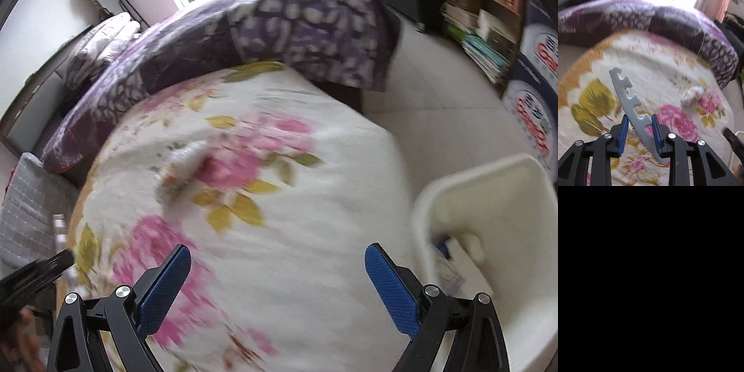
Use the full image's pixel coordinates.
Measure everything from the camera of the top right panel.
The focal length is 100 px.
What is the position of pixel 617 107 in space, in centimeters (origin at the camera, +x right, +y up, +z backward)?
(-7.8, -3.3, -21.7)

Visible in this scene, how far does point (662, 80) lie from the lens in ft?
0.912

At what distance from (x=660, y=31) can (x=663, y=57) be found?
19.2cm

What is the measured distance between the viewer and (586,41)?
1.812 feet

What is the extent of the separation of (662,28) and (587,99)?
422mm

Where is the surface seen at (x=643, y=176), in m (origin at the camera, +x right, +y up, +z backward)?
(-0.010, -0.177, -0.154)

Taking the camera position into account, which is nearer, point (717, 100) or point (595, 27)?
point (717, 100)

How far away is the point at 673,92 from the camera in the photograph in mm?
266

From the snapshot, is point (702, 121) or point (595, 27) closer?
point (702, 121)

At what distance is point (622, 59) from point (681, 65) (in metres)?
0.200

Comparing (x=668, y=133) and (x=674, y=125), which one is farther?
(x=674, y=125)

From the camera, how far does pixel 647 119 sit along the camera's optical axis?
0.119 metres

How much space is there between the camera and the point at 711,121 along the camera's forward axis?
247mm

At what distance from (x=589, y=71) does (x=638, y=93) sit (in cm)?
16.2

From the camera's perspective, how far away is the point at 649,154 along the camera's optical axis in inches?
7.15

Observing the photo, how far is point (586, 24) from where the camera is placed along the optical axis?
418 millimetres

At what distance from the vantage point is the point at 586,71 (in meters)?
0.246

